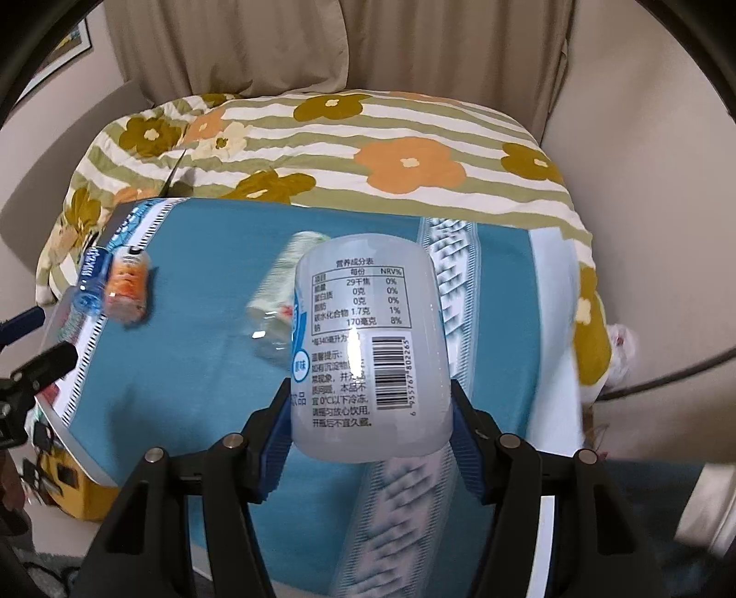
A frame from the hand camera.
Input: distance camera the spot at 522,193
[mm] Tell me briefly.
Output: Depth: 584 millimeters.
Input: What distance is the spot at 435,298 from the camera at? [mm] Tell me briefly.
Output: Depth: 100 millimeters.
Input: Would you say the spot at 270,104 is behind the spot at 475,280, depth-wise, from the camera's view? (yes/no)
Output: Yes.
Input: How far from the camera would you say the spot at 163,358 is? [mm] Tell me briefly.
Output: It's roughly 247 millimeters from the lens.
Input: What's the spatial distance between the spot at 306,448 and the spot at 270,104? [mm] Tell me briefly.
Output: My estimate is 1214 millimeters.
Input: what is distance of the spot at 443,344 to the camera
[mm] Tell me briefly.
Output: I'd say 97 millimeters.
